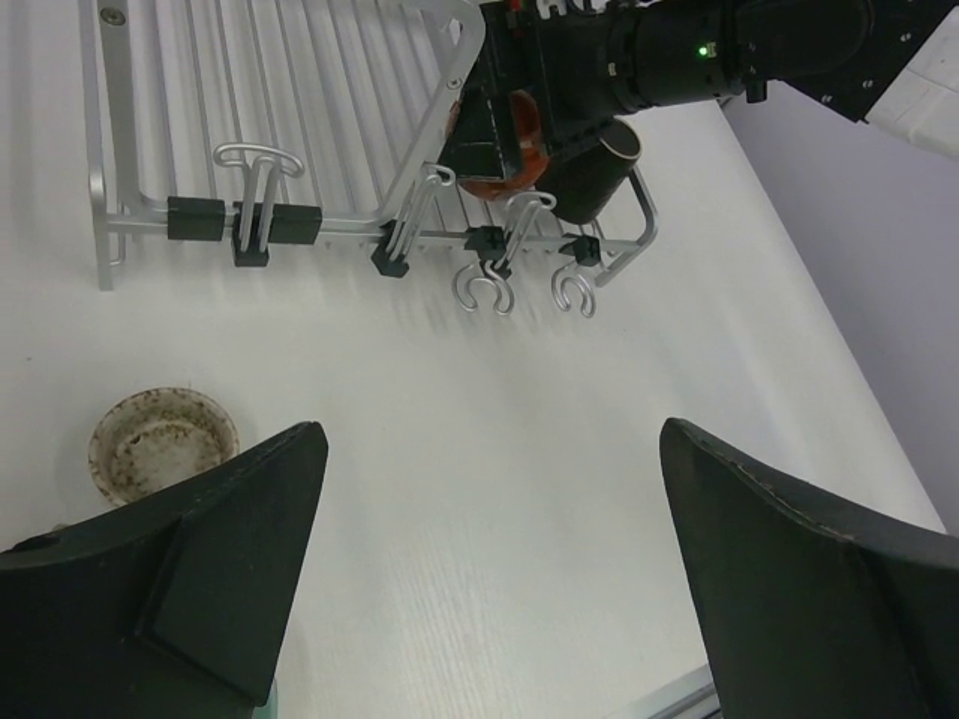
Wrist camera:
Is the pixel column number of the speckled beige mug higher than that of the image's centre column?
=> no
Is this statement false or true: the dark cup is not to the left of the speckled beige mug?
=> true
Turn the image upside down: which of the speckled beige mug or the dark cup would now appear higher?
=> the speckled beige mug
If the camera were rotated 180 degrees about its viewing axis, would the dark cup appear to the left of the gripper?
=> yes
